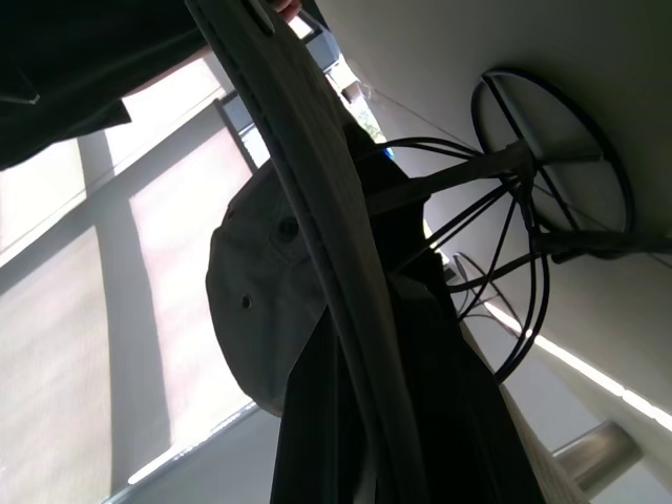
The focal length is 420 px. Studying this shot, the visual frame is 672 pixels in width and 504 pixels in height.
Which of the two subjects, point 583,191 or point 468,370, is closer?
point 468,370

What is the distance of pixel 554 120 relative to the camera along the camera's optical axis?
0.776 ft

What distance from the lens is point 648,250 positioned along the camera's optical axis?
236 millimetres

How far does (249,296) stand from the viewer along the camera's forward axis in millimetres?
141

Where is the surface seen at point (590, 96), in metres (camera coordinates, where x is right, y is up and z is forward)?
(0.124, 0.077, 0.199)

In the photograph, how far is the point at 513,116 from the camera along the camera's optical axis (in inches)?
10.89

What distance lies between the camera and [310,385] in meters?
0.066

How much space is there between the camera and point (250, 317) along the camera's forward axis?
0.465ft

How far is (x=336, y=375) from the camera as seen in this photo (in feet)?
0.213

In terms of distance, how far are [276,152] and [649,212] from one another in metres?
0.235

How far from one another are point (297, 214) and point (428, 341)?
31mm

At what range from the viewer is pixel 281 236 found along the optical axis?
13.5cm

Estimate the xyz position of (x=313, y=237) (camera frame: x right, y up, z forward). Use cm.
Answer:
(-0.3, 0.2, 6.2)

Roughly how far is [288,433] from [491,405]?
3.1 centimetres

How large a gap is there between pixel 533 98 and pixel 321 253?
23.2 centimetres

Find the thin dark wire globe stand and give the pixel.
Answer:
[530,218]
